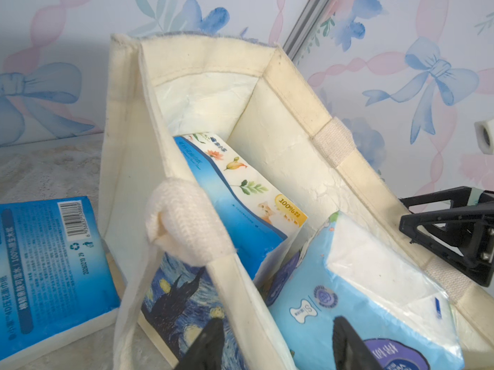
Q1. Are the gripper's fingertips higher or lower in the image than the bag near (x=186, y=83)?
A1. Lower.

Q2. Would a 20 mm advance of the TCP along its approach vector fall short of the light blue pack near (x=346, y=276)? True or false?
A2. True.

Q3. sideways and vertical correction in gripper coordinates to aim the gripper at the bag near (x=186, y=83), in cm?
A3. Left 6.6 cm, up 7.7 cm.

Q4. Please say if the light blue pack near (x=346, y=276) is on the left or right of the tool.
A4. Right.

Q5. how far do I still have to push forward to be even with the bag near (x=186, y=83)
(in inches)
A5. 4.8 in.

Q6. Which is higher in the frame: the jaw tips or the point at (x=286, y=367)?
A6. The jaw tips.

